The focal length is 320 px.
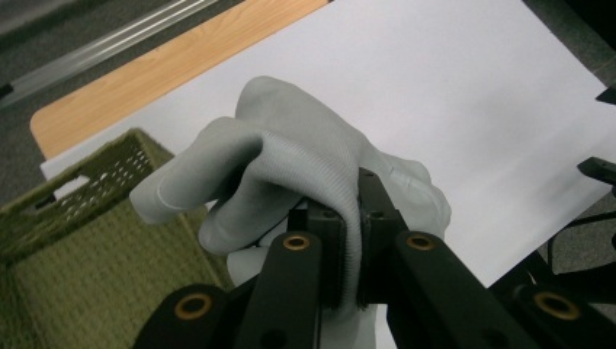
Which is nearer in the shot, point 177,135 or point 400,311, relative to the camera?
point 400,311

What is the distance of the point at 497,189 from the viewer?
464 mm

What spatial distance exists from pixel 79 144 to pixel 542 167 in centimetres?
69.6

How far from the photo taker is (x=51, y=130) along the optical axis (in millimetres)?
479

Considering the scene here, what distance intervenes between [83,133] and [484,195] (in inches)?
23.98

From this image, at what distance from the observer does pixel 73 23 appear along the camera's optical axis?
1.181 metres

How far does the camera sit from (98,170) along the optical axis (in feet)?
1.194

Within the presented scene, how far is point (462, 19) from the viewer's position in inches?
20.94

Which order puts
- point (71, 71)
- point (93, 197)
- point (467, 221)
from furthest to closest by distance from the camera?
point (71, 71), point (467, 221), point (93, 197)

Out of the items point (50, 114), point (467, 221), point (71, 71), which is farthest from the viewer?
point (71, 71)

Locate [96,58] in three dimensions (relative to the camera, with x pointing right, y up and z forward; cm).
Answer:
(-78.5, 43.0, 116.5)

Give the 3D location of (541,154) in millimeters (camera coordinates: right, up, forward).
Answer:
(361, 29, 480)

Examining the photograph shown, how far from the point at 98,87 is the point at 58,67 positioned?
91.0 cm

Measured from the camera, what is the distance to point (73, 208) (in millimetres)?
392

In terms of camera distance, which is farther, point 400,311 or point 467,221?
point 467,221

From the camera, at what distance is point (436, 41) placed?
51.9cm

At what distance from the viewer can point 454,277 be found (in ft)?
0.200

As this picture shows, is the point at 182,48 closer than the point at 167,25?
Yes

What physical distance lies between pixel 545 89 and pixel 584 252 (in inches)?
33.96

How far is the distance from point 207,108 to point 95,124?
0.174 m

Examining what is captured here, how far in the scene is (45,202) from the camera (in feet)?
1.426

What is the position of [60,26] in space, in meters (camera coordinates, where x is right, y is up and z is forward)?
(-0.929, 0.554, 1.177)

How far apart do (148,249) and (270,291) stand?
1.391ft
